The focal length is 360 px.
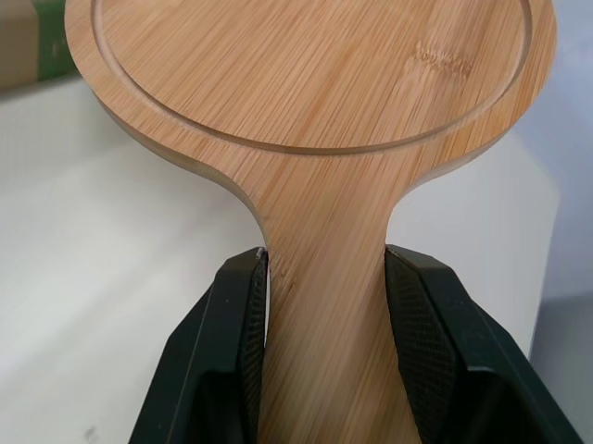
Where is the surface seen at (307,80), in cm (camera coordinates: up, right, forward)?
(5.0, 0.3, 12.6)

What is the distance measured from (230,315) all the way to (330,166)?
0.060 m

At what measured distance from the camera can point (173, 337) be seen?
0.064 m

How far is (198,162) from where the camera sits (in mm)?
109

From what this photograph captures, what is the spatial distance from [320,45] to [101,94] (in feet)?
0.254

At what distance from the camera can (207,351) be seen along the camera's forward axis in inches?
2.41

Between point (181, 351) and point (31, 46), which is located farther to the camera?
point (31, 46)

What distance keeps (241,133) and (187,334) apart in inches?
2.68

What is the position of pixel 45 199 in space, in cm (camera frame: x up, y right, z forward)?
(1.2, -12.0, 17.0)

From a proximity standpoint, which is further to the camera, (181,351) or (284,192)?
(284,192)

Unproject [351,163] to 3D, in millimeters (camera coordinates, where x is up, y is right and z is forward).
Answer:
(19, 16, 111)

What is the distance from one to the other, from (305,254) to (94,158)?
5.83 inches

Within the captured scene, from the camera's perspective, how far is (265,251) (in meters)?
0.096

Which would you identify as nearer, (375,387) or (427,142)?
(375,387)

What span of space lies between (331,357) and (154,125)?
87 millimetres

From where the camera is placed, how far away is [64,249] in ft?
0.548

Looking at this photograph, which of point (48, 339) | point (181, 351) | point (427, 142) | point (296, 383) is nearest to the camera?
point (181, 351)

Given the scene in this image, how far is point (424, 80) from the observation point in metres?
0.127

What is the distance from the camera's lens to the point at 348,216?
0.332 feet

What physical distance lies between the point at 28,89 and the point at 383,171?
0.608 feet

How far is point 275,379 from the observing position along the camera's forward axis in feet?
0.272

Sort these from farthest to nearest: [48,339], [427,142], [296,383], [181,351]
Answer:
[48,339] > [427,142] > [296,383] > [181,351]

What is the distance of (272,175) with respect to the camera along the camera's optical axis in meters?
0.107
